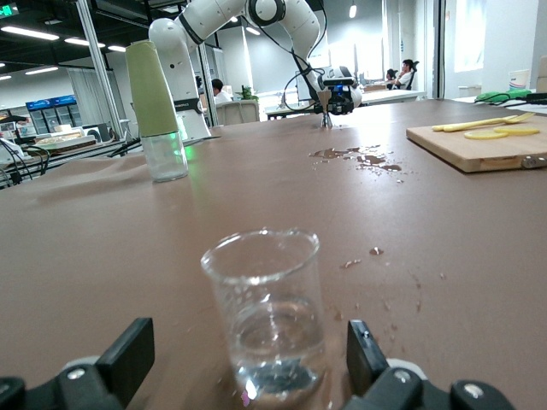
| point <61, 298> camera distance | 24.2 centimetres |
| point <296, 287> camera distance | 21.4 centimetres |
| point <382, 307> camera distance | 18.4 centimetres |
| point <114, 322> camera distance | 20.5 centimetres |
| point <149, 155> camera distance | 59.1 centimetres |
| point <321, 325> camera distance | 17.6 centimetres |
